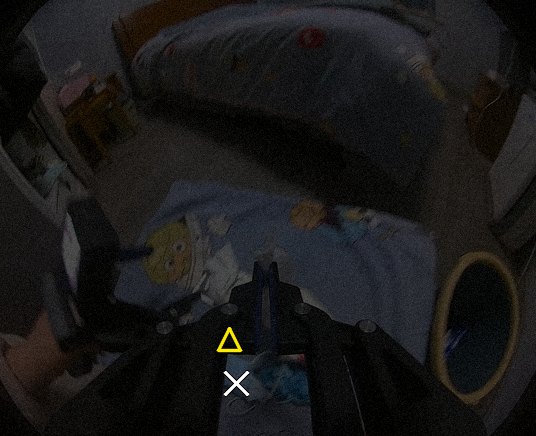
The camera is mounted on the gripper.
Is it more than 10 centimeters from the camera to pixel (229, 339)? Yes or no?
No
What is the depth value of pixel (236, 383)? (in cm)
18.3 centimeters.
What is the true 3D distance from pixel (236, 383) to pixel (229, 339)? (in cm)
Best guess: 18.7 centimeters.
